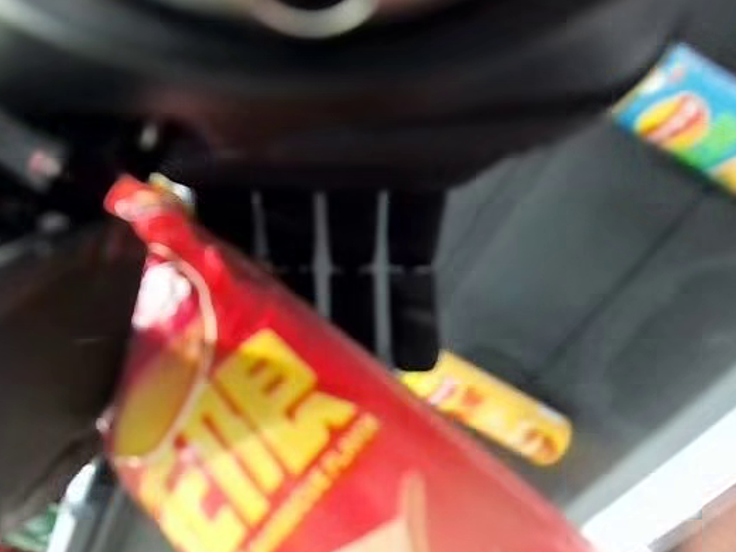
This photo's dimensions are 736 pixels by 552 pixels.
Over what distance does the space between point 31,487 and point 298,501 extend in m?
0.05

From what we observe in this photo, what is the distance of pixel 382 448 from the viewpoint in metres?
0.07

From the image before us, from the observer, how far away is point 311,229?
110mm

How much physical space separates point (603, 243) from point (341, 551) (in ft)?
1.78

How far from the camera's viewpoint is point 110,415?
0.08m

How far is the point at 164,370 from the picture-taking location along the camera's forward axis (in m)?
0.08

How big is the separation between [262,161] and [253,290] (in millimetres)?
26

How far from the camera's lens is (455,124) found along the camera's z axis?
0.07m

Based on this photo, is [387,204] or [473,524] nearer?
[473,524]

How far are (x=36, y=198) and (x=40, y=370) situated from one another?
1.20 inches

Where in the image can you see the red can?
(311,497)

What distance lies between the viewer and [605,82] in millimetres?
64

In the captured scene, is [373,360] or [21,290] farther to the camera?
[373,360]

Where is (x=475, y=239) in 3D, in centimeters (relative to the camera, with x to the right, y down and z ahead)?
(13.3, -4.6, 54.4)

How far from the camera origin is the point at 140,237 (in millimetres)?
69

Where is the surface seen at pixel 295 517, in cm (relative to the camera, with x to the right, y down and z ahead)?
(-1.3, 4.2, 7.2)

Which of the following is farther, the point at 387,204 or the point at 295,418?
the point at 387,204

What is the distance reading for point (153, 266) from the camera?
0.08 metres
